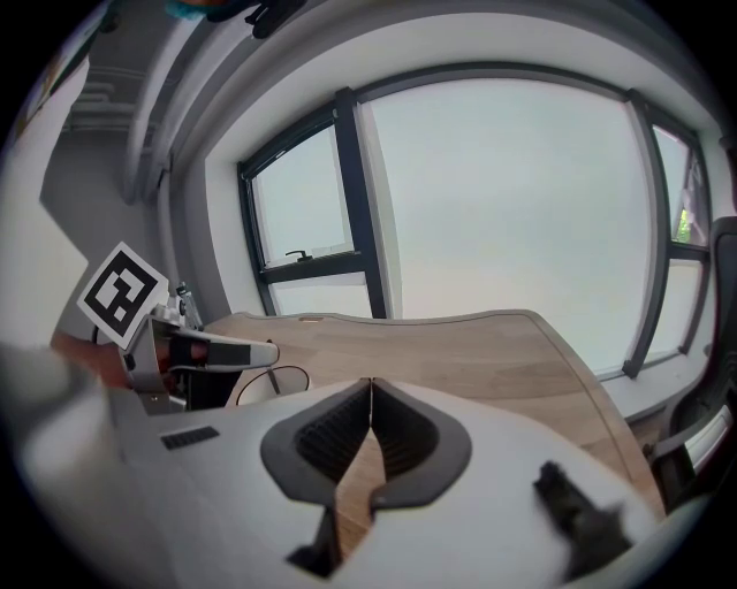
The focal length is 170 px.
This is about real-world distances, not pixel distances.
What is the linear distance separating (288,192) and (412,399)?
1.230m

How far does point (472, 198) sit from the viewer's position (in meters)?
0.631

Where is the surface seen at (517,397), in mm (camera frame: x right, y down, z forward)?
(194, 138, 170)

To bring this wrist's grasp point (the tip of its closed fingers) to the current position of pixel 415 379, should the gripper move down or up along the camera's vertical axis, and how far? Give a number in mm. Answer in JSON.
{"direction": "down", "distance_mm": 82}

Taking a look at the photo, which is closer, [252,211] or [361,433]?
[361,433]

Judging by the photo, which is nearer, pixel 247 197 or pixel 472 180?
pixel 472 180

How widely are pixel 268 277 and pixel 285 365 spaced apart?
3.392 ft

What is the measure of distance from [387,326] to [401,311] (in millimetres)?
475

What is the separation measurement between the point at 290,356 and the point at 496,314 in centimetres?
52.1

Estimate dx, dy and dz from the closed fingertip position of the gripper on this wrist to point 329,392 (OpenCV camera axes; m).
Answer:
(-0.016, 0.003, -0.018)

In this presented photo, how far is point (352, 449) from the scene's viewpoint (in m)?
0.085

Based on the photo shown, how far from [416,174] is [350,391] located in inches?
34.28

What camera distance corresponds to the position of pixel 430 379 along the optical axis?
24.8 cm

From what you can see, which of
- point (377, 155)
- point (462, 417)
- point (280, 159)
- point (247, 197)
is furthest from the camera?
point (247, 197)

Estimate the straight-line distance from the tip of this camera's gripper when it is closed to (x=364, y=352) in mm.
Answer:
253

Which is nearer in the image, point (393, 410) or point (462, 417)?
point (462, 417)

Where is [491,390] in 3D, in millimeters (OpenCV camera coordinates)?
(167, 136, 197)

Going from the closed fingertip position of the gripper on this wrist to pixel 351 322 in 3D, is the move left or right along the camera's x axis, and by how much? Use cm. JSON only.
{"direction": "left", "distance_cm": 5.3}

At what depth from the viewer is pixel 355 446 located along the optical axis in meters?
0.087

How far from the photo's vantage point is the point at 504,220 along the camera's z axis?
60.5 centimetres

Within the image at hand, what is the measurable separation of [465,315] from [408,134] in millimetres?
834

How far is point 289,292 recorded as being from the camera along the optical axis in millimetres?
1170

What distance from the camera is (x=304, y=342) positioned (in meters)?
0.436

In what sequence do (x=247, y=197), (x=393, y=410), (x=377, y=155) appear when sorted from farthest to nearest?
(x=247, y=197) > (x=377, y=155) > (x=393, y=410)

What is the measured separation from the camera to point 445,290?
79.9 centimetres

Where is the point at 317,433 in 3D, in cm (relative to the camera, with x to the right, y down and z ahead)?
(-2.3, 5.9, 6.1)

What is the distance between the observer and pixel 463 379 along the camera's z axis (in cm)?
23.2
